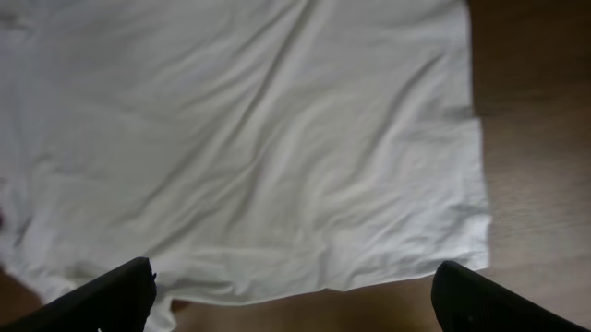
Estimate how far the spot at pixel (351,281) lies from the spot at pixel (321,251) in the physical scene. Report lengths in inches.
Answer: 2.3 in
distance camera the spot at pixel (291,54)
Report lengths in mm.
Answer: 325 mm
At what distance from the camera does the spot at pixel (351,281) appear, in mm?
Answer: 388 mm
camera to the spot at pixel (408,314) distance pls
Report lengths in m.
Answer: 0.393 m
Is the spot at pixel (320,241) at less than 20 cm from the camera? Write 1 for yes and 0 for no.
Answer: 0
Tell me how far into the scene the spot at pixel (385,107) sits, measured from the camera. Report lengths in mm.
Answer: 328 mm
